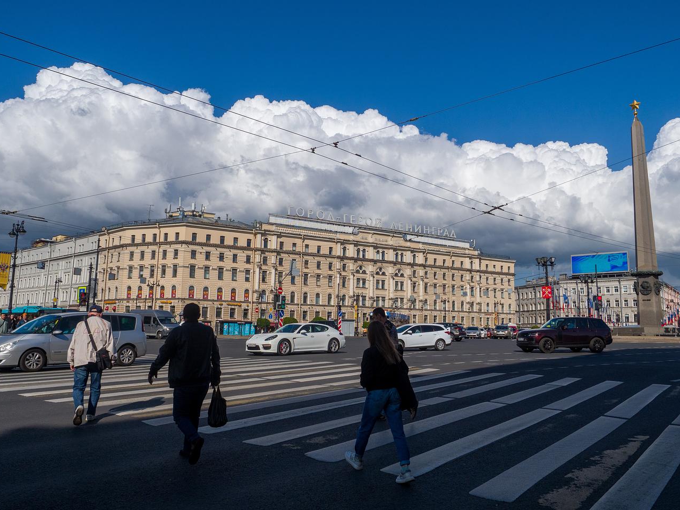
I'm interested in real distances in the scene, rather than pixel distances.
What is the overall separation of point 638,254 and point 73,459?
46.6 metres

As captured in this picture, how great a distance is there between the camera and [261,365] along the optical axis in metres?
19.0

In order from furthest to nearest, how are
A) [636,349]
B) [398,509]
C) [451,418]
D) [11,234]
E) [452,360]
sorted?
[11,234]
[636,349]
[452,360]
[451,418]
[398,509]

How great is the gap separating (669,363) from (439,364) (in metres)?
8.61

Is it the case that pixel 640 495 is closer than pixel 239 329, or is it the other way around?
pixel 640 495

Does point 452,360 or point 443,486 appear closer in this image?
point 443,486

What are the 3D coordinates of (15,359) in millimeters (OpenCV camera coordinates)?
(-9265, 2999, 15986)

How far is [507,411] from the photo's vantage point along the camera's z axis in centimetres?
953

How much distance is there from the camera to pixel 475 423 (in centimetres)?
846

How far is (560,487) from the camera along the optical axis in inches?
210

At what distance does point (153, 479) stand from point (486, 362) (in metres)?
16.8

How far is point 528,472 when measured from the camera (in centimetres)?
581

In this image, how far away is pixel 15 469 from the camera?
5887 millimetres

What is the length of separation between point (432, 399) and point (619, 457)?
467 centimetres

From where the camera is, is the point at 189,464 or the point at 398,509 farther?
the point at 189,464

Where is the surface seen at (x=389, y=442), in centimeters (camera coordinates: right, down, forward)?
(65, 249, 734)

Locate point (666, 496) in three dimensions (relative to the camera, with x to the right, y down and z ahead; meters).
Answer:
(3.04, 2.25, 5.10)

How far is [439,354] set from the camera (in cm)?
2752

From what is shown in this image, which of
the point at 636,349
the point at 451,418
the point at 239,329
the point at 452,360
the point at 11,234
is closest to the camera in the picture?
the point at 451,418

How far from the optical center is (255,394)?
11.5 metres

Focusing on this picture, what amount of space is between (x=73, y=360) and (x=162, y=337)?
41143 mm

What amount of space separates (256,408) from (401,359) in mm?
4487

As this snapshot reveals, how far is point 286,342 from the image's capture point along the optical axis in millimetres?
25112
